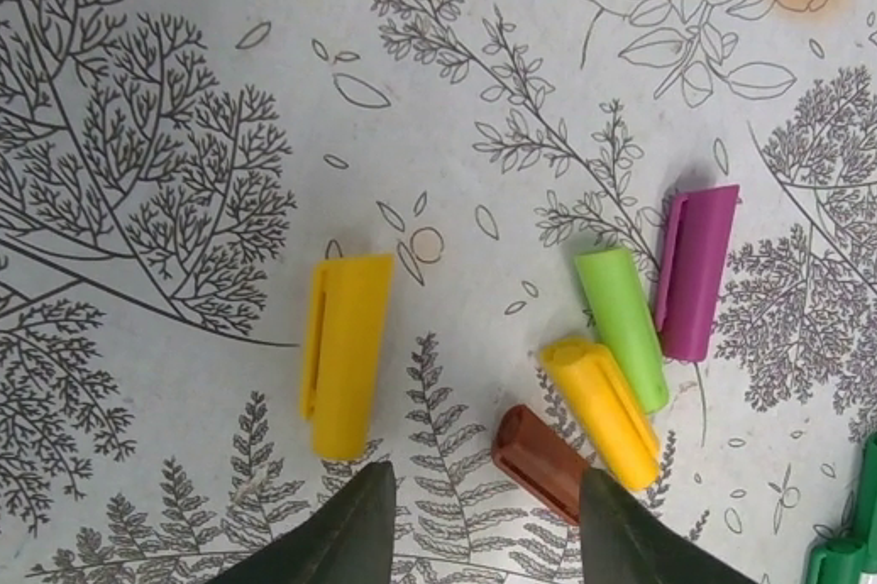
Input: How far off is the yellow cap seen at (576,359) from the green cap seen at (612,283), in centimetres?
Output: 1.8 centimetres
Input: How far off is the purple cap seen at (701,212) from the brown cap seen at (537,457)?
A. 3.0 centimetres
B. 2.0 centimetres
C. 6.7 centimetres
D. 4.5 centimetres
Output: C
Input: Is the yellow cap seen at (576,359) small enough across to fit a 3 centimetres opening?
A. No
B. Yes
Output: B
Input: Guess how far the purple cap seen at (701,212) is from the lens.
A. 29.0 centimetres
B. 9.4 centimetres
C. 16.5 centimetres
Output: C
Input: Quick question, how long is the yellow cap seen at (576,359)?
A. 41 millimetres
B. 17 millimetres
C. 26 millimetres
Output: A
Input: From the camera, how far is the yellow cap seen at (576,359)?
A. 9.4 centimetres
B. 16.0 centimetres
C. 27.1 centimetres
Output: B
